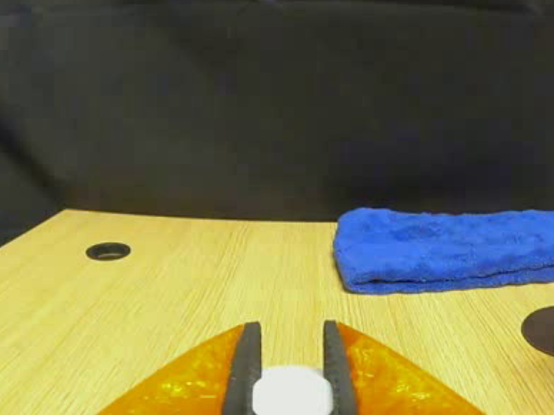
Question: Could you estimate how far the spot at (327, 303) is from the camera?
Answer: 446 mm

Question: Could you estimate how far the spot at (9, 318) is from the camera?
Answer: 372 mm

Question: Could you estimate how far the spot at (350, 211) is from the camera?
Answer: 611 mm

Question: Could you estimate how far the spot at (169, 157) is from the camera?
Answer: 622 mm

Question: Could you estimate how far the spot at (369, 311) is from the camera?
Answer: 424 mm

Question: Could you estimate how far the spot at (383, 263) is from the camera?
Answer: 470 mm

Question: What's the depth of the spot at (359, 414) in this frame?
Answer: 102 mm

